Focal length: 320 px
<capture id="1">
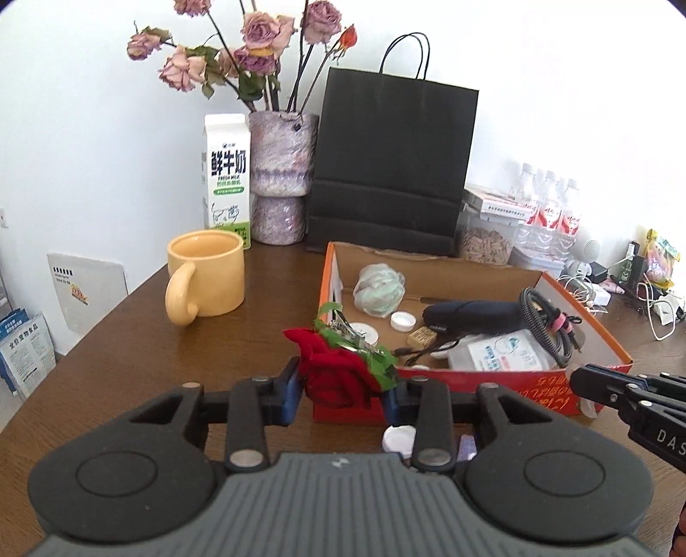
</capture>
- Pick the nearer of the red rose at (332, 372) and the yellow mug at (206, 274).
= red rose
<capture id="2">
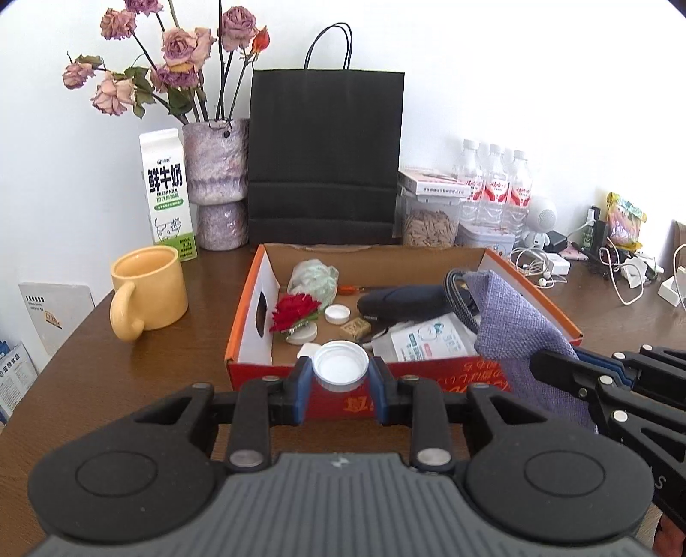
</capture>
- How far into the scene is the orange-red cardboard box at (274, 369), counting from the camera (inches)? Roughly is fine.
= 8
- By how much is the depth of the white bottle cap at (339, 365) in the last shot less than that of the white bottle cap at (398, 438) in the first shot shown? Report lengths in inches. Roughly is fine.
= 3
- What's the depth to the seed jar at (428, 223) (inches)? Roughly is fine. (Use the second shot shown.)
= 21
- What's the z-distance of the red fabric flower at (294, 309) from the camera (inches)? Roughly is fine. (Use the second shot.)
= 13
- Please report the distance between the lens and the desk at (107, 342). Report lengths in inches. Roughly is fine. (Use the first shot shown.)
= 11
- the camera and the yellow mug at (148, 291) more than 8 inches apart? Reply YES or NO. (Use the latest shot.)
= YES
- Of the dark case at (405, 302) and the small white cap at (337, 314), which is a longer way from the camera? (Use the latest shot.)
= small white cap
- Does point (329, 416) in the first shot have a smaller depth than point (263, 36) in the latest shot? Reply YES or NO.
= YES
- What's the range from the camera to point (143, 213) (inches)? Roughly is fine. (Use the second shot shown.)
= 25
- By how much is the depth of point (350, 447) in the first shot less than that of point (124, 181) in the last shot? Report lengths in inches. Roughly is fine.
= 14
